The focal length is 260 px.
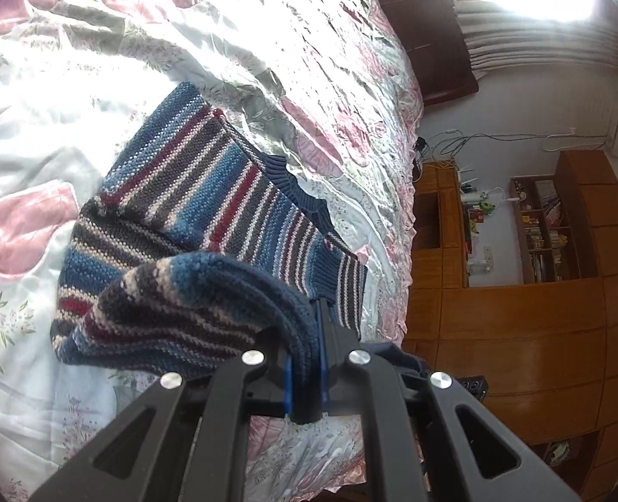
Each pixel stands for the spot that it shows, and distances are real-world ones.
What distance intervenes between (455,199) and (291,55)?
194.7cm

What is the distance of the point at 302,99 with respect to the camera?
0.467 meters

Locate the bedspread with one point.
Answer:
[25,142]

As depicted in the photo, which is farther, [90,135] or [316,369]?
[90,135]

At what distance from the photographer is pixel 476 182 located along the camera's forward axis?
2.139m

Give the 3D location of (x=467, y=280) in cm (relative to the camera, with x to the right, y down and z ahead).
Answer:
(117.0, 22.1, 169.0)

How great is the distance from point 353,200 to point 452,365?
4.829 ft

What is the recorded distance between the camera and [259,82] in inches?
14.34

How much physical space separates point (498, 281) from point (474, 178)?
1.003 meters

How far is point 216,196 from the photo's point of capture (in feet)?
0.935

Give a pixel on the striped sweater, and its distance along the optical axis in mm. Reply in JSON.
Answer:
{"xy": [200, 228], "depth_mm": 265}

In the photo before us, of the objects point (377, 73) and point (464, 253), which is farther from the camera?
point (464, 253)

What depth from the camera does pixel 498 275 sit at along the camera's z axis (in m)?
1.952

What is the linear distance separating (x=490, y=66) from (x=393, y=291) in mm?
1621

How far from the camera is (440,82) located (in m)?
1.313

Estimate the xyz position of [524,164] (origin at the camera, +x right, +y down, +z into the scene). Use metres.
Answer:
(2.080, -0.809, 1.799)

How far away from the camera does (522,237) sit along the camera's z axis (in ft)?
6.048

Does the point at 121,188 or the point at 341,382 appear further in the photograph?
the point at 121,188

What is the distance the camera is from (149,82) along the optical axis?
0.671 feet
